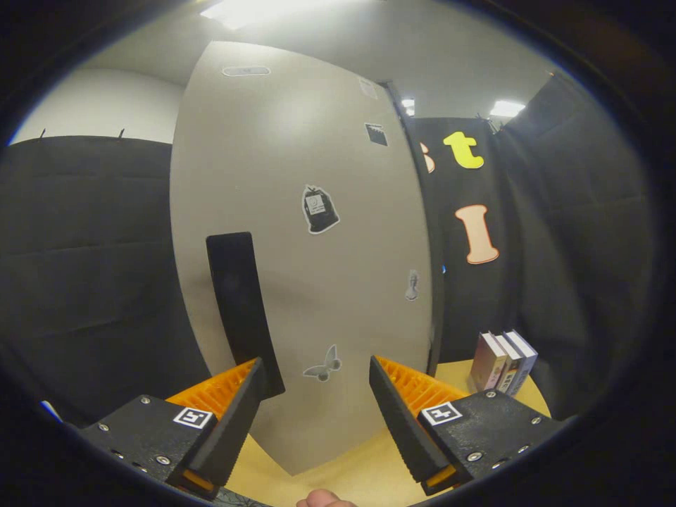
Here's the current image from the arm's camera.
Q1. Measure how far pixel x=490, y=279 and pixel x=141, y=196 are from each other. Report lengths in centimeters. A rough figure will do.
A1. about 173 cm

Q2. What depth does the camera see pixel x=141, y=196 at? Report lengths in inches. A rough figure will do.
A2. about 31 in

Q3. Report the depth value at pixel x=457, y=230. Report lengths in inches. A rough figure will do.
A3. about 38 in

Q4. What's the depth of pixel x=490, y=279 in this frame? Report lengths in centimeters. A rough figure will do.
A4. about 89 cm

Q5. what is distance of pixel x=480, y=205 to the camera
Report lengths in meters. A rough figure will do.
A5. about 0.93 m

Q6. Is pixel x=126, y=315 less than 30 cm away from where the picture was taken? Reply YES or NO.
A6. NO

